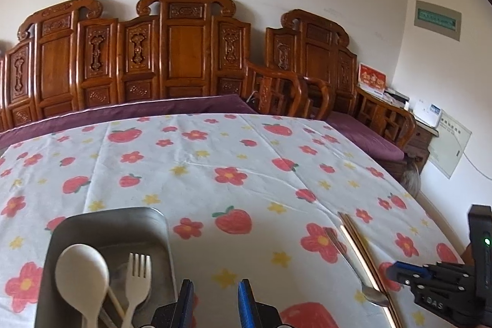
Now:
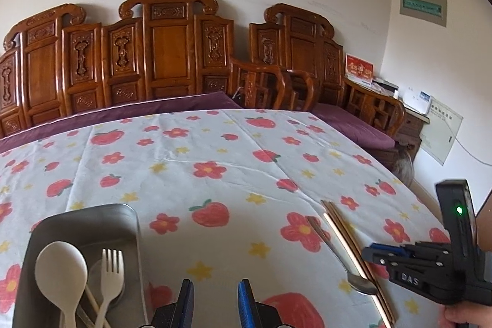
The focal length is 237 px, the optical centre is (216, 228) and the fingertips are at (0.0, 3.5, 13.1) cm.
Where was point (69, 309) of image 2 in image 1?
[91, 313]
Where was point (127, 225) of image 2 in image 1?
[154, 230]
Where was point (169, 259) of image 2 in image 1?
[194, 265]
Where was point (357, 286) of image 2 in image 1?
[371, 298]
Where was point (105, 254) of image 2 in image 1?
[132, 258]
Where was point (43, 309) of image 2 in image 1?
[64, 313]
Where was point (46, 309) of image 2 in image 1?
[66, 313]
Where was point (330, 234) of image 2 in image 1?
[346, 246]
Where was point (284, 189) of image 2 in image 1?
[303, 199]
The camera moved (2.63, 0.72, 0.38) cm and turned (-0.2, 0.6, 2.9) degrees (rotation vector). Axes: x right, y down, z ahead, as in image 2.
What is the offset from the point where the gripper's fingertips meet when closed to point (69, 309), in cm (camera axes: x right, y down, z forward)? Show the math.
In image 1: (91, 313)
Lens distortion: too large to triangulate
Depth by eye ≈ 17.4 cm
Right of the camera ≈ -13.2 cm
Down from the camera ≈ 7.4 cm
From the fingertips = (right, down, depth) - fingertips = (-13.2, 7.4, 17.4) - (0.0, 3.5, 13.1) = (-13.2, 3.9, 4.3) cm
Between the fingers? no
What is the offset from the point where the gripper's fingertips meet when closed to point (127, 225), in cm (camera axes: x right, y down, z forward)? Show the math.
In image 1: (154, 230)
Lens distortion: too large to triangulate
Depth by eye ≈ 24.6 cm
Right of the camera ≈ -9.8 cm
Down from the camera ≈ -0.3 cm
From the fingertips = (right, down, depth) - fingertips = (-9.8, -0.3, 24.6) - (0.0, 3.5, 13.1) = (-9.8, -3.8, 11.5) cm
Between the fingers? no
